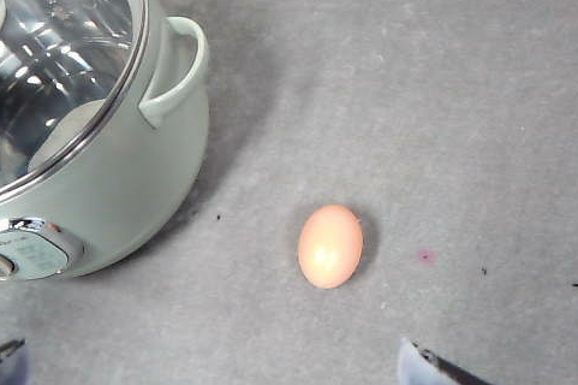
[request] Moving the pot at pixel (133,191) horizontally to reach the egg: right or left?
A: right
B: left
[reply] A
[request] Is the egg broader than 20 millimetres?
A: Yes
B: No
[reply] A
